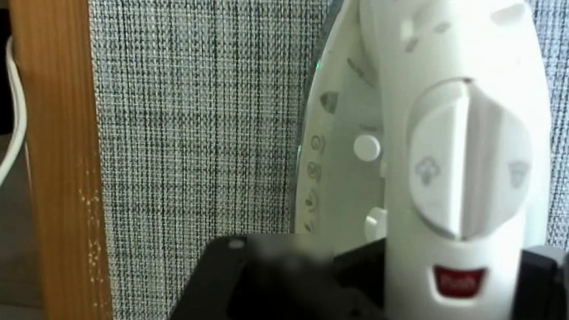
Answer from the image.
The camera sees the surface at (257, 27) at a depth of twenty-four centimetres.
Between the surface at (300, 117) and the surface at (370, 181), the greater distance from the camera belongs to the surface at (300, 117).
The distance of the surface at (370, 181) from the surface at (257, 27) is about ten centimetres.
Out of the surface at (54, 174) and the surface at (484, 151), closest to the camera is the surface at (484, 151).
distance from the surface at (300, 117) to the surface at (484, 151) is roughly fourteen centimetres
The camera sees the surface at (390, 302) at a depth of ten centimetres.
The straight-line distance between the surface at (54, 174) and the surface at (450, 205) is twenty-four centimetres.
